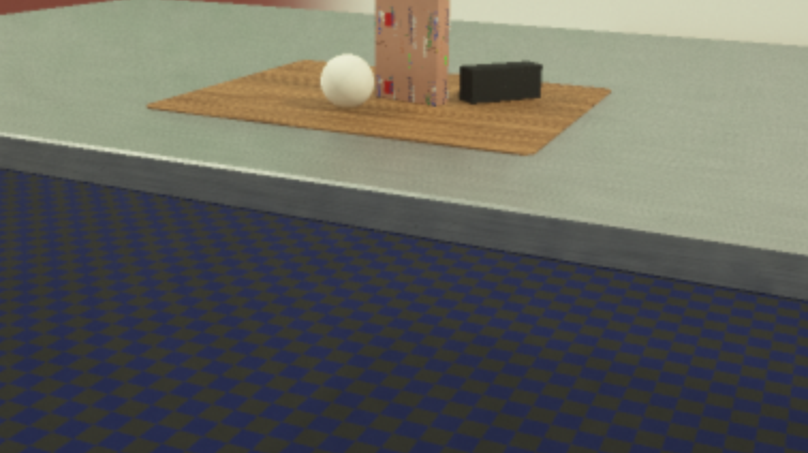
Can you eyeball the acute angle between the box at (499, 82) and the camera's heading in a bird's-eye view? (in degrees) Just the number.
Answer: 62
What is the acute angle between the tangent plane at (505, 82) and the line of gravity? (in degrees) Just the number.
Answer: 0
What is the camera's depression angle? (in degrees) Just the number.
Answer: 19
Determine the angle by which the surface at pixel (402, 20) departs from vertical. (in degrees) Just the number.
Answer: 0
